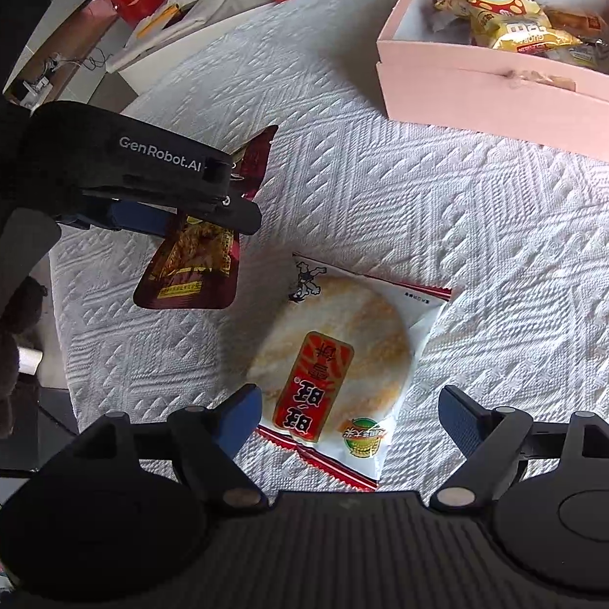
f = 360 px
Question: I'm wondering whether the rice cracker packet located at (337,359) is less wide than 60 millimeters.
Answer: No

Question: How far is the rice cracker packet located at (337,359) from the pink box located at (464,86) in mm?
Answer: It comes to 174 millimeters.

